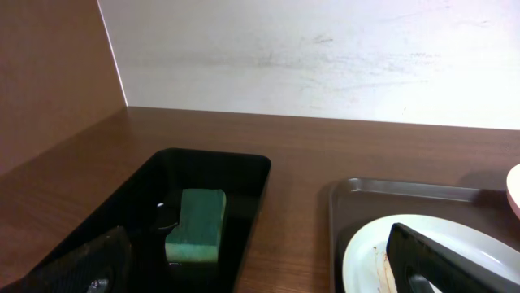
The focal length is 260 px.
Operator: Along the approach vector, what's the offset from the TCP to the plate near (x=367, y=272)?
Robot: 11.2cm
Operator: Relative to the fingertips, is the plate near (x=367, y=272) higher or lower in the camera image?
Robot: Lower
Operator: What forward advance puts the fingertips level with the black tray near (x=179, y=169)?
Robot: 28.9cm
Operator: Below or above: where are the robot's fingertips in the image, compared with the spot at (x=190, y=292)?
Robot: Above
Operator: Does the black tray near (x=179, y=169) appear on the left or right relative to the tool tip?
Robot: Left
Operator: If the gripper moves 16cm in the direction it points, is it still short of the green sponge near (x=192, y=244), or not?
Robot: Nope
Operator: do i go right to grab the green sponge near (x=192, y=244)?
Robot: Nope
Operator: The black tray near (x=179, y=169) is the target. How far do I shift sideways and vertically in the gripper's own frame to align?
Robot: 12.9cm left / 14.4cm down
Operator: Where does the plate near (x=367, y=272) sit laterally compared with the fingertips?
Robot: 10.9cm right
